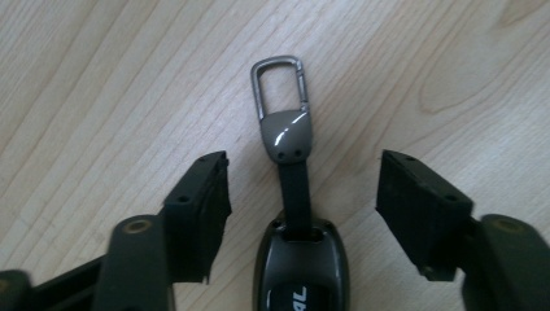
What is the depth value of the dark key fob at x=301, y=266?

It's 4.5 in away.

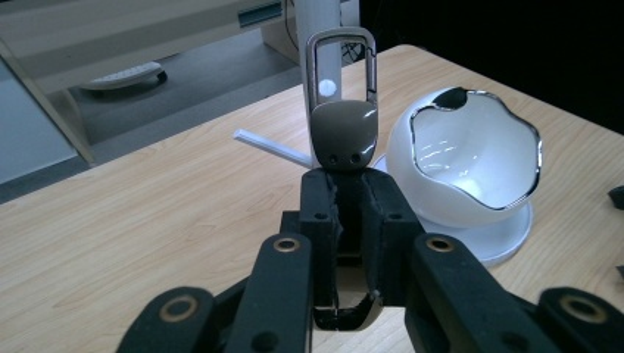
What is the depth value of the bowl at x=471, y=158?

It's 13.2 in away.

